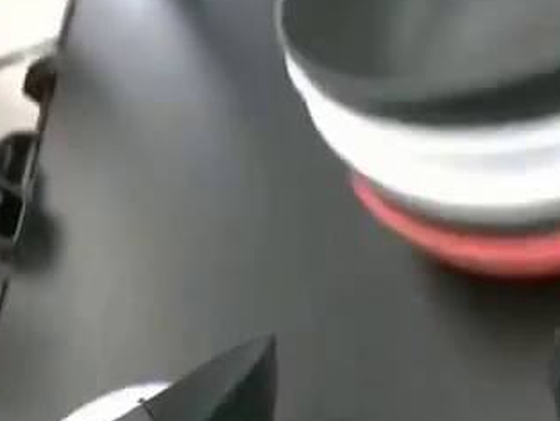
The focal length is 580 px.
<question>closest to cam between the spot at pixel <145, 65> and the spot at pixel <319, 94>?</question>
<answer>spot at pixel <319, 94></answer>
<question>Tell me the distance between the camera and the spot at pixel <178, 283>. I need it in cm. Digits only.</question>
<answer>34.1</answer>
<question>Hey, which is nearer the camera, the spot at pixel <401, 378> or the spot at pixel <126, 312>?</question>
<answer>spot at pixel <401, 378></answer>
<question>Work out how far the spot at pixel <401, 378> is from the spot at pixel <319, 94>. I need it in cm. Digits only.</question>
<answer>14.3</answer>
